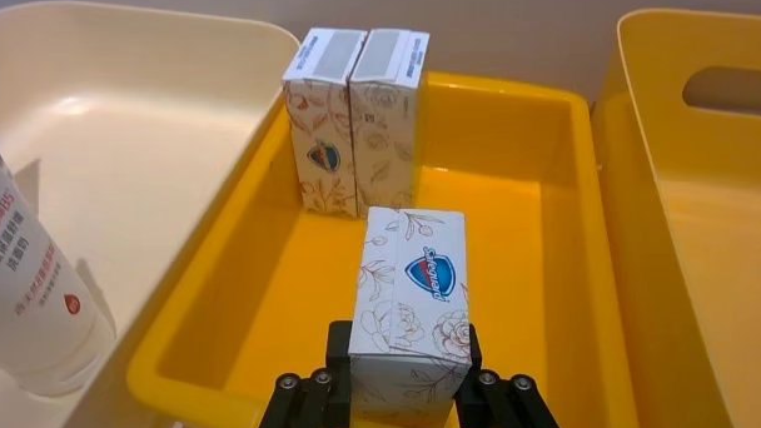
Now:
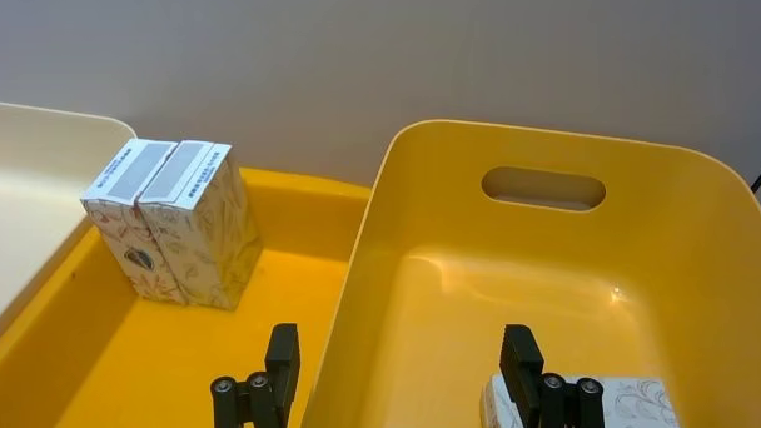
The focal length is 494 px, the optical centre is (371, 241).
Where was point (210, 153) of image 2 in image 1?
[411, 39]
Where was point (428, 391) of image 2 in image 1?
hidden
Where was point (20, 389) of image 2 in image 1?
[231, 283]
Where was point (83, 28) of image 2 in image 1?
out of view
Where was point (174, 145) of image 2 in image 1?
[364, 34]
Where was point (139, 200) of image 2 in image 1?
[351, 79]
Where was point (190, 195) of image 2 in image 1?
[409, 75]
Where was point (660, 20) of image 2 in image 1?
out of view
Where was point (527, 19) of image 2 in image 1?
out of view
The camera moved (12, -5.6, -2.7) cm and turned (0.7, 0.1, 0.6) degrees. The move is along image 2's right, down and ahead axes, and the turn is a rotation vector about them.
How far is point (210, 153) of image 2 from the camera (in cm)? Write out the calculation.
In image 1: (411, 39)
Lens distortion: small
Corrected for the turn = (411, 39) rotated by (-0.7, -0.1, -0.6) degrees = (408, 46)
Disparity in x = 408 - 210 = 198 px
Pixels from centre = 408 - 371 = 37 px
Depth = (focal length · move right - pixels from centre · move ahead) / disparity = (494 · 12 - 37 · (-2.7)) / 198 = (5928 - (-99.9)) / 198 = 6027.9 / 198 = 30.4 cm
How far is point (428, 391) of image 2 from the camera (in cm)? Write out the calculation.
In image 1: hidden, so can't triangulate
Estimated depth ≈ 31.3 cm
